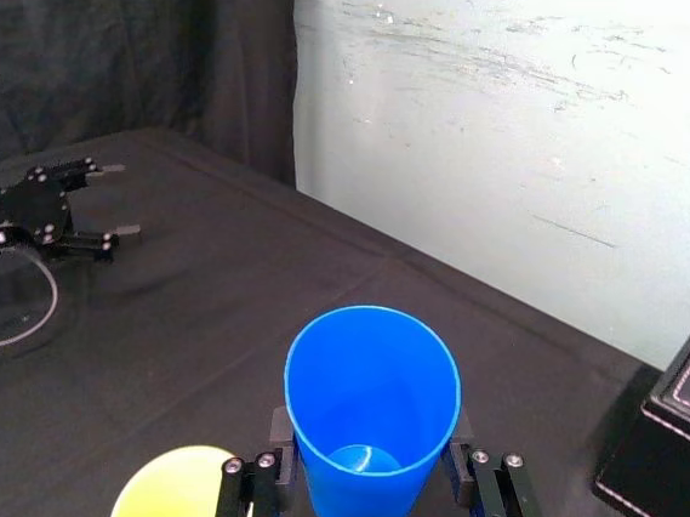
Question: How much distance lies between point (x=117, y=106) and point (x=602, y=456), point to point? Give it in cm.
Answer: 83 centimeters

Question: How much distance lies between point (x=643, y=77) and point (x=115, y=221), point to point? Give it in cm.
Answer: 64 centimeters

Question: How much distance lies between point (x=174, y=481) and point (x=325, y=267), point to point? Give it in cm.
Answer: 31 centimeters

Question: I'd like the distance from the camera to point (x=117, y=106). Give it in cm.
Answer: 80 centimeters

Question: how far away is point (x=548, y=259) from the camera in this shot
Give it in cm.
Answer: 72 centimeters

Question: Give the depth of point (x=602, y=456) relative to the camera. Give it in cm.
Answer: 33 centimeters

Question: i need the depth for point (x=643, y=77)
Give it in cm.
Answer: 55 centimeters

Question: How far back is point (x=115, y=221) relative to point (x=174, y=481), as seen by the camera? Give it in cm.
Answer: 35 centimeters

